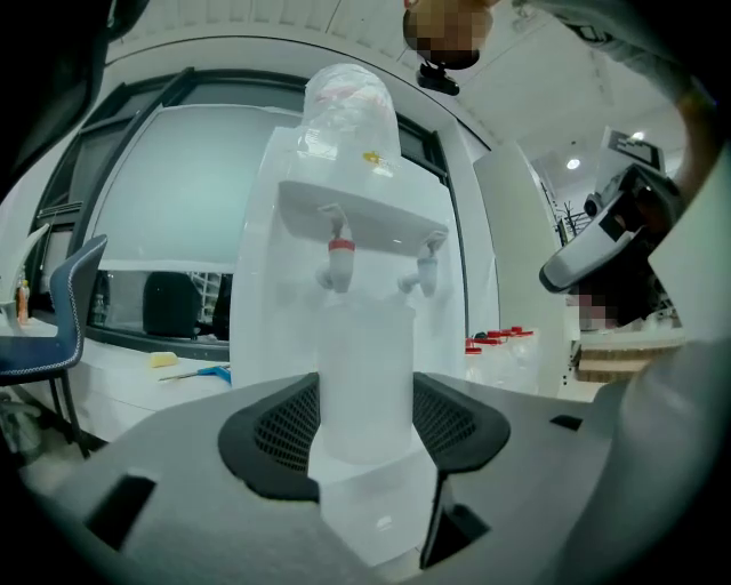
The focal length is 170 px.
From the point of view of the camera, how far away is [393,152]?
220 millimetres

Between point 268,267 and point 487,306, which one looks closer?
point 268,267

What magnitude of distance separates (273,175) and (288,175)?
0.60 inches

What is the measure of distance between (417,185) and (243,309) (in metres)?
0.268

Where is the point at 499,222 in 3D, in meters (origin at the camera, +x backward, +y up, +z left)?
(-0.995, 0.488, -0.953)

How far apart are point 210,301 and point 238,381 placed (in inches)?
40.98

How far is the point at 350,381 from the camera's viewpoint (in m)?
0.075

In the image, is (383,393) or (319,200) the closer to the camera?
(383,393)

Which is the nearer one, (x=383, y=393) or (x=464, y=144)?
(x=383, y=393)

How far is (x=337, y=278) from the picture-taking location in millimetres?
149

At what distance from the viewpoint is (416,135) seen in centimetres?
150.4

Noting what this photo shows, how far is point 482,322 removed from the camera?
1.098 metres

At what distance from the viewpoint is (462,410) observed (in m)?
0.051

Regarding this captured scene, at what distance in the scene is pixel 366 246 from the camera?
21.6 centimetres

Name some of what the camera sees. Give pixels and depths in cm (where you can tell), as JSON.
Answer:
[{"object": "red tap", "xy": [337, 259], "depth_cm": 14.7}, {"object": "white water dispenser", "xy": [356, 217]}, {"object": "cup", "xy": [363, 342], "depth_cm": 7.6}]

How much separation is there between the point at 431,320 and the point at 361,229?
166 mm

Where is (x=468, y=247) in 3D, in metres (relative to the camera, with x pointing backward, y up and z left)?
(-1.232, 0.347, -0.823)

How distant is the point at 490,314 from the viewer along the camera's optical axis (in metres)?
1.047
